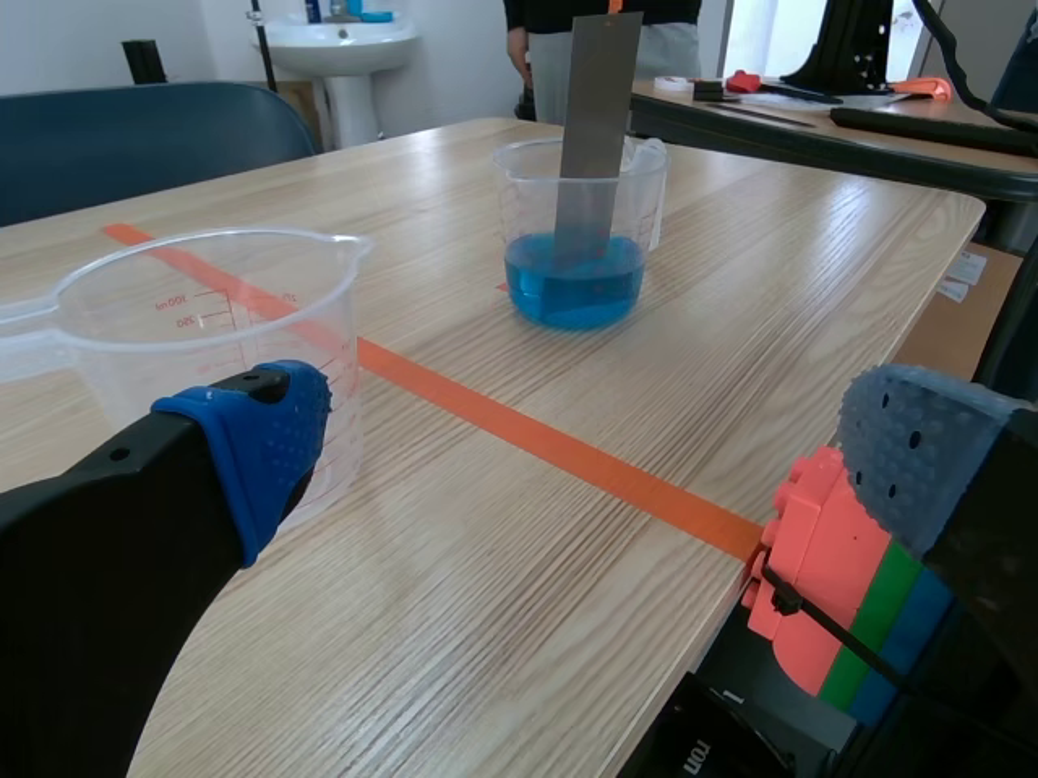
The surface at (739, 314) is 0.0 centimetres above the table.
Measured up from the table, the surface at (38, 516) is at 12.6 centimetres.
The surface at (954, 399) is 12.1 centimetres above the table.
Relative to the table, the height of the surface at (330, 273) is 7.6 centimetres.
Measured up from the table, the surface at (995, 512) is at 11.2 centimetres.
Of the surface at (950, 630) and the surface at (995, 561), the surface at (950, 630) is lower.
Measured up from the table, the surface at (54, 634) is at 11.6 centimetres.
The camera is 16.6 centimetres above the table.
